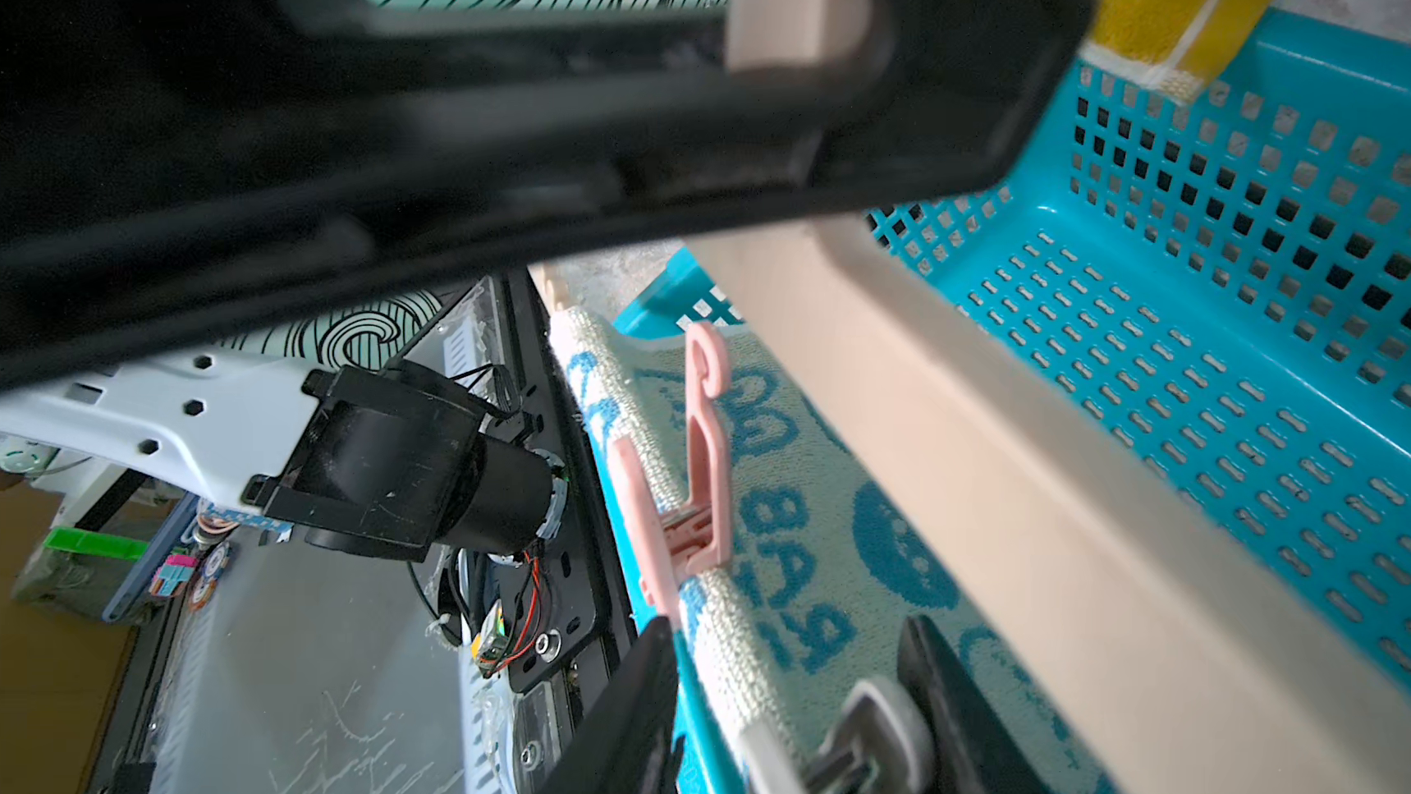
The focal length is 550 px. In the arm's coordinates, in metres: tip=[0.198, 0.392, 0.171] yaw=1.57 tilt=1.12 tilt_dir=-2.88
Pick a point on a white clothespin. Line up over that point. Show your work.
White clothespin: pixel (862, 751)
Spot straight below the gripper: (979, 695)
Offset right in the image ~ 0.018 m (as if seen from straight overhead; perspective puts the point's pixel left of the landing spot)
Offset up in the image ~ -0.013 m
Image right, in the arm's axes = (cos(yaw), sin(yaw)) = (cos(1.57), sin(1.57)) = (0.001, 1.000)
Image up, in the arm's axes = (-sin(yaw), cos(yaw)) = (-1.000, 0.001)
Move = offset right * image right + offset up * image up = 0.018 * (0.001, 1.000) + (-0.013) * (-1.000, 0.001) = (0.013, 0.018) m
Target = tip + move = (0.198, 0.392) + (0.013, 0.018) = (0.211, 0.410) m
Length of the move = sqrt(0.013**2 + 0.018**2) = 0.022 m
Lined up to begin with (within 0.02 m)? 0.022 >= 0.02, so no
